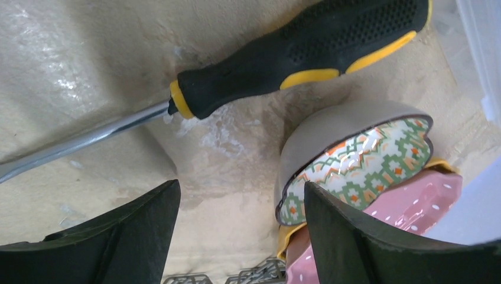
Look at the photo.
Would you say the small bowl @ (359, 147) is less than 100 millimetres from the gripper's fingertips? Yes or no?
Yes.
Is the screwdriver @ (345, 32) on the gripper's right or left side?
Right.
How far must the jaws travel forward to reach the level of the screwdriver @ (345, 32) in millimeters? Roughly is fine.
7 millimetres.
